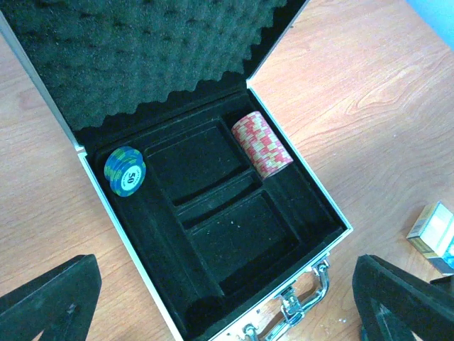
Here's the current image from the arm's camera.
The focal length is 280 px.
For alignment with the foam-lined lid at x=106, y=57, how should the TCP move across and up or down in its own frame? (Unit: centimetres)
The alignment correction needed for the foam-lined lid at x=106, y=57 in the tool frame is 7.9 cm to the left and 6.4 cm up.
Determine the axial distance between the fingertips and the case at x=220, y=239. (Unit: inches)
6.2 in.
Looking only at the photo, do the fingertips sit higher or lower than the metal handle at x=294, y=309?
In the photo, the fingertips appear higher than the metal handle at x=294, y=309.
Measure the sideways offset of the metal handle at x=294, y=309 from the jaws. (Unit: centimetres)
Roughly 6.6 cm to the right for the metal handle at x=294, y=309.
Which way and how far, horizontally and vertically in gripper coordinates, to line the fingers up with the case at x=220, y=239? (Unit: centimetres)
To center the case at x=220, y=239 on the tool axis, the gripper moves 0.6 cm to the left and 11.1 cm down.
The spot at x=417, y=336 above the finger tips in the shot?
No.
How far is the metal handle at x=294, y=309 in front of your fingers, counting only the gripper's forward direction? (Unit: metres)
0.113 m.
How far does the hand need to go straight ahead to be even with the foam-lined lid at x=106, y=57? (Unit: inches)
Something like 4.8 in.
